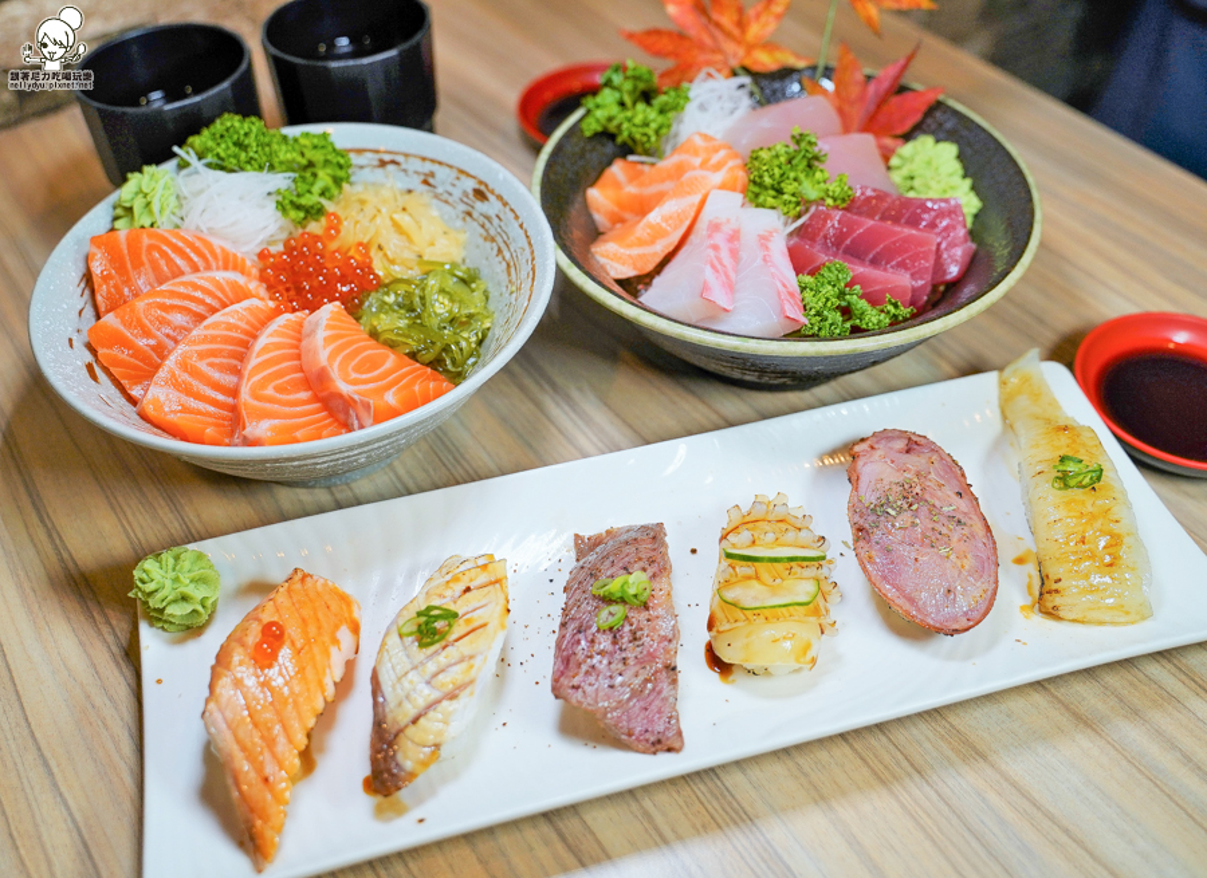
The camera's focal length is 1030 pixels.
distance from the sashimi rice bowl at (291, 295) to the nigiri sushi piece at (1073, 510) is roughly 28.0 centimeters
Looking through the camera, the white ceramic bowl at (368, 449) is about 31.5 centimeters away.
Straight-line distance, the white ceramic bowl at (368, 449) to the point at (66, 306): 11.2 centimeters.
